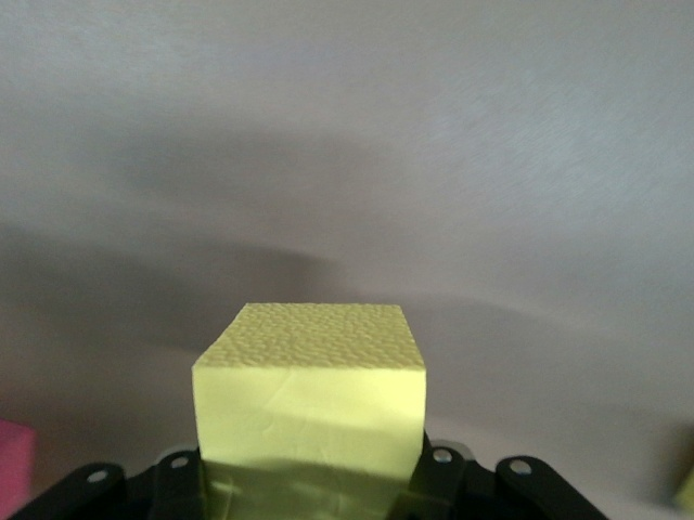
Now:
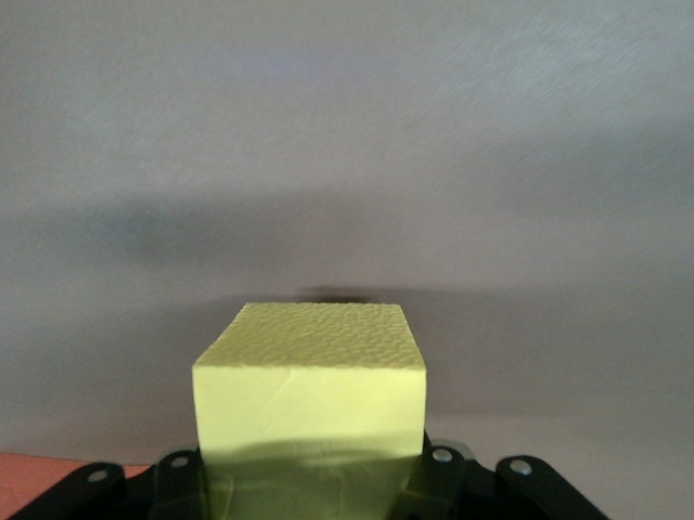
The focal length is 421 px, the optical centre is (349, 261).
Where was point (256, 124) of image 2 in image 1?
[49, 176]
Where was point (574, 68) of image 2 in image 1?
[268, 229]
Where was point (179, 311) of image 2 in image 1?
out of view
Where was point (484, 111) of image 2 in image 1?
[205, 231]
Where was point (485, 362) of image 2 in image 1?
[169, 394]
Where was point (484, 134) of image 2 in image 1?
[201, 246]
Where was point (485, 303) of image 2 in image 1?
[177, 355]
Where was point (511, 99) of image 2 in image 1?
[224, 231]
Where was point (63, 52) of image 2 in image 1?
out of view
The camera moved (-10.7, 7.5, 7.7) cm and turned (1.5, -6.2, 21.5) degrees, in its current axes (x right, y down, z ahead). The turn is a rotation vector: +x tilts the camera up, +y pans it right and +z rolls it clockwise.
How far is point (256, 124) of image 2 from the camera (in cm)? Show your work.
Same point in image 1: (49, 176)
Lens distortion: small
With the camera's turn undone = (49, 176) rotated by (-1.5, 6.2, -21.5) degrees = (105, 292)
Disparity in y = 292 - 124 = 168 px
Pixels from centre = 292 - 261 = 31 px
Depth = (focal length * move down - pixels from centre * move ahead) / disparity = (421 * 7.5 - 31 * 7.7) / 168 = (3157.5 - 238.7) / 168 = 2918.8 / 168 = 17.4 cm
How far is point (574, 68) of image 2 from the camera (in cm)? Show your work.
Same point in image 1: (268, 229)
Lens distortion: small
With the camera's turn undone = (268, 229) rotated by (-1.5, 6.2, -21.5) degrees = (310, 263)
Disparity in x = 310 - 574 = -264 px
Pixels from centre = 310 - 349 = -39 px
Depth = (focal length * move right - pixels from centre * move ahead) / disparity = (421 * (-10.7) - (-39) * 7.7) / (-264) = (-4504.7 - (-300.3)) / (-264) = -4204.4 / (-264) = 15.9 cm
